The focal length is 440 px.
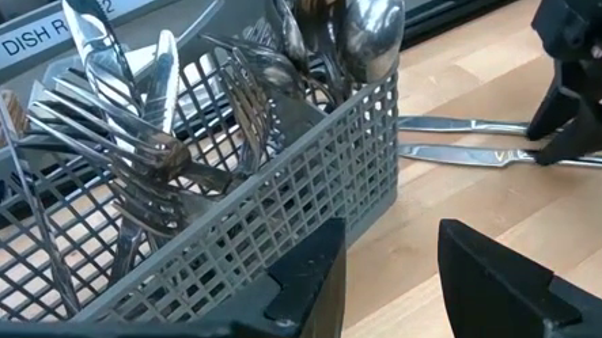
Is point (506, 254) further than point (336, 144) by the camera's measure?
No

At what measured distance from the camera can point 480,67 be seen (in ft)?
1.458

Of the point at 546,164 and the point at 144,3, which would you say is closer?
the point at 144,3

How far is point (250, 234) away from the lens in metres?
0.231

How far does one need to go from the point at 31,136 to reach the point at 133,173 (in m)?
0.044

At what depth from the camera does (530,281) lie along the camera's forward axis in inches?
2.67

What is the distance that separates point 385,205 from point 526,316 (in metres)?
0.281

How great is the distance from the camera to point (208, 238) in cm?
21.1

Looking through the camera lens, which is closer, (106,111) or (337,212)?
(106,111)

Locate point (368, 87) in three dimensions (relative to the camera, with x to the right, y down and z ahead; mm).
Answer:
(39, -46, 246)

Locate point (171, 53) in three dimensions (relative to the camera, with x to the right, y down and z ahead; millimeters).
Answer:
(-63, -57, 220)

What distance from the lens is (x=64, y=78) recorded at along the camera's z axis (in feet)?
0.687

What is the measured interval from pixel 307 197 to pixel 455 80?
26.1 cm

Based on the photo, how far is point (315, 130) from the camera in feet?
0.754

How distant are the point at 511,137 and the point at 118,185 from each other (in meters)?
0.315

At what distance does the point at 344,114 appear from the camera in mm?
238

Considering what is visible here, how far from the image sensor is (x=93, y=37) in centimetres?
21.1

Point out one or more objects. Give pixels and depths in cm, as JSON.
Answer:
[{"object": "silverware", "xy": [166, 117], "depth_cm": 21.4}]
